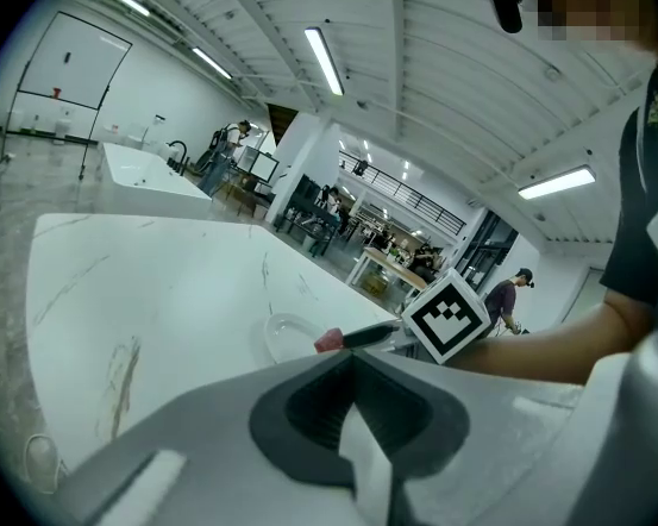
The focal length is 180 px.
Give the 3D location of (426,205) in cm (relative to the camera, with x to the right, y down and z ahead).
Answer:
(272.5, -164.6, 446.9)

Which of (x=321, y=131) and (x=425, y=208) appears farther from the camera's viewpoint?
(x=425, y=208)

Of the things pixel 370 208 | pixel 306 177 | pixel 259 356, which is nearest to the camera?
pixel 259 356

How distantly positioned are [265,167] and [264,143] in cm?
315.5

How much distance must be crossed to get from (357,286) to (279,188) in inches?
106.21

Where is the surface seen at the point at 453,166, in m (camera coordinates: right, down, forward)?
(2.246, -1.801, 2.571)

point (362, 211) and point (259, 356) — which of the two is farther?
point (362, 211)

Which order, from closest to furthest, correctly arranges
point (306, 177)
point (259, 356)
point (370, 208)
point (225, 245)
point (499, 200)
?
point (259, 356) < point (225, 245) < point (499, 200) < point (306, 177) < point (370, 208)

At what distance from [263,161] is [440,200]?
4556mm

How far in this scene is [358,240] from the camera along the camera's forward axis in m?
4.80

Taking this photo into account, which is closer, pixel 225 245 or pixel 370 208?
pixel 225 245

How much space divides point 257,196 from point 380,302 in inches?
142.58

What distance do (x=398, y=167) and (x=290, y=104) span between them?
3166 millimetres

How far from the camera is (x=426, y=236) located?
15.016 feet

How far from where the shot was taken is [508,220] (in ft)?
7.72

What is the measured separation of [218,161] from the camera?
2.63 metres

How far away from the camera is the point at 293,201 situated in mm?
3553

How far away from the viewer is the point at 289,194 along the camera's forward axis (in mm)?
3803

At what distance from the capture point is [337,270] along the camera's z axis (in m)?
3.39

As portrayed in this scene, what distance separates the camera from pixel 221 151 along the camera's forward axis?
256.9 cm

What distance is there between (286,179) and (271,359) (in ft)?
13.29

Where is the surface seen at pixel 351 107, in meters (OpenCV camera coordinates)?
(0.359, -3.031, 2.822)

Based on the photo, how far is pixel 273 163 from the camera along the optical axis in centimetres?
307.4
